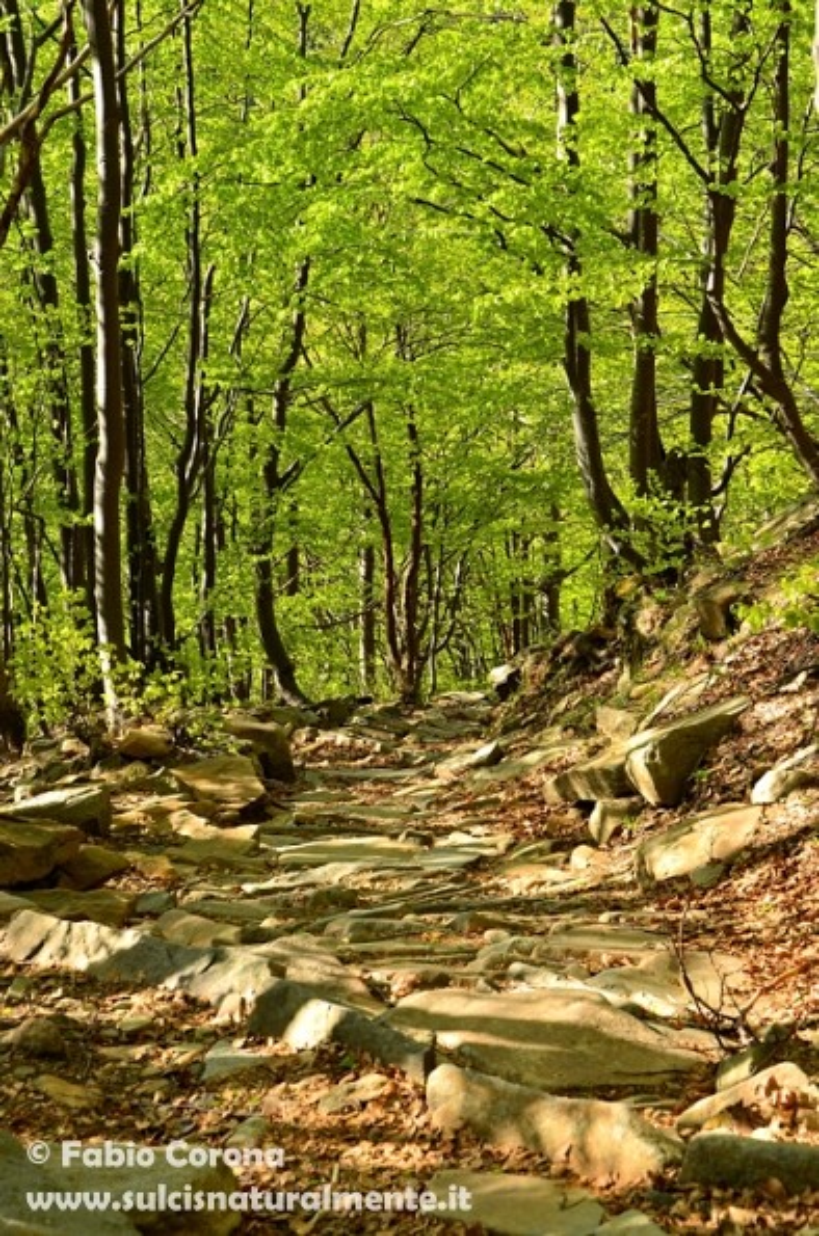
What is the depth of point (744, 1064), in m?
3.896
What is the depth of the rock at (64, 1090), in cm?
423.8
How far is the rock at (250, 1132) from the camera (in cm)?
381.2
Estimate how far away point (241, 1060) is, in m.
4.402
